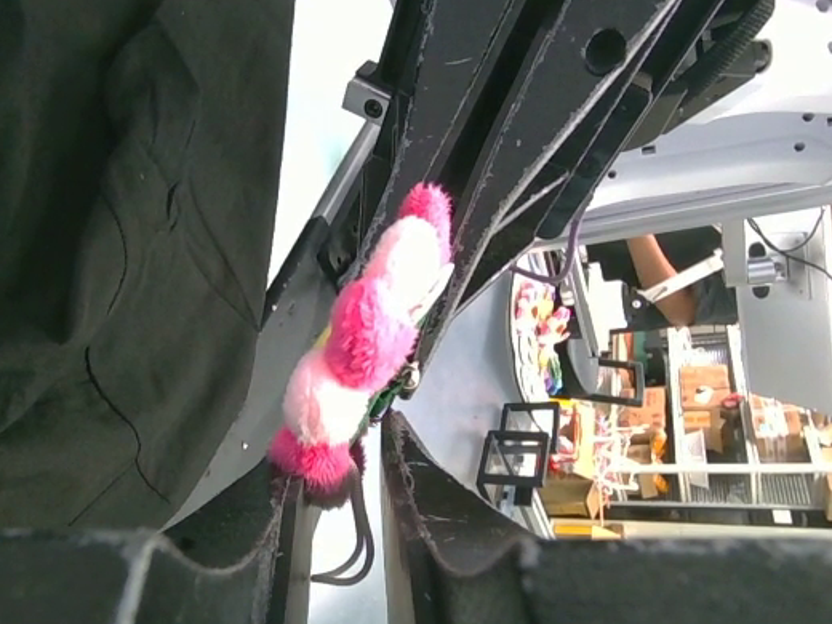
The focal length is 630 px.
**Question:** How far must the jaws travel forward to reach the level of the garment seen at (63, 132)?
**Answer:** Around 0.156 meters to go.

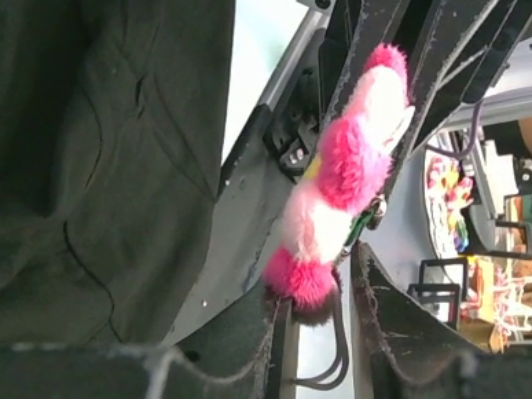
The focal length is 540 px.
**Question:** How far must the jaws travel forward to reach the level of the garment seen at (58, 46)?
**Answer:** Around 0.141 meters to go.

